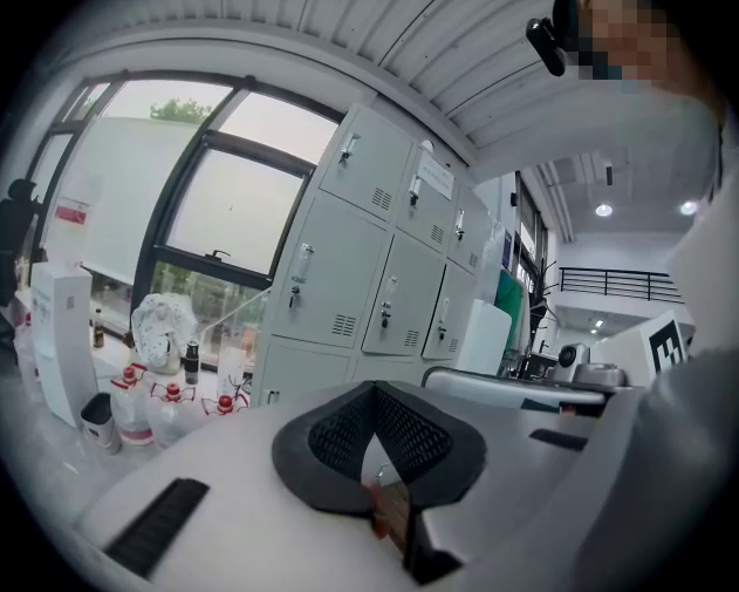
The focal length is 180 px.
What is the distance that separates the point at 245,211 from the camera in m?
0.94

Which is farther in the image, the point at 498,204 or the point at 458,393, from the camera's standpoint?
the point at 498,204

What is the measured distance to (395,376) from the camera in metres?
0.67

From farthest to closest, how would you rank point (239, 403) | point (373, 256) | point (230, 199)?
point (230, 199) > point (239, 403) > point (373, 256)

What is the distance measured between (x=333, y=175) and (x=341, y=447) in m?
0.62

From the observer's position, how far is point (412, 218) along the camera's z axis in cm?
63.3

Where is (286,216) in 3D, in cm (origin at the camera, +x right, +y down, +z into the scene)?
(-56.1, -53.7, 107.1)

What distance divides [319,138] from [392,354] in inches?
61.97

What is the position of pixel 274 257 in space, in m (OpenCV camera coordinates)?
(-0.619, -0.252, 1.062)

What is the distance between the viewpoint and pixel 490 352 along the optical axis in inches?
37.08

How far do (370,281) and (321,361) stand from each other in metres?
0.30

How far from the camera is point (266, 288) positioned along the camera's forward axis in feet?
3.40

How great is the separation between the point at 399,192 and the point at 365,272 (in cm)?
33.4

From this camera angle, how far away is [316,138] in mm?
1066

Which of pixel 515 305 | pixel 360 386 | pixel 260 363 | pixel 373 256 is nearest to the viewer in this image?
pixel 360 386

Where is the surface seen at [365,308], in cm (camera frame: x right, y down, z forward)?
(-1.2, 4.3, 57.9)

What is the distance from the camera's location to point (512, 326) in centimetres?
121.9

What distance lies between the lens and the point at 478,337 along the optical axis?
867 millimetres

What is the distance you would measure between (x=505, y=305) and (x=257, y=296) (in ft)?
6.32

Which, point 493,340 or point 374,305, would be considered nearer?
point 374,305

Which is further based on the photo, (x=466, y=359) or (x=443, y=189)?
(x=466, y=359)

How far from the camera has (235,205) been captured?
0.91 metres

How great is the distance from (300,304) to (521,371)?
6.841 ft
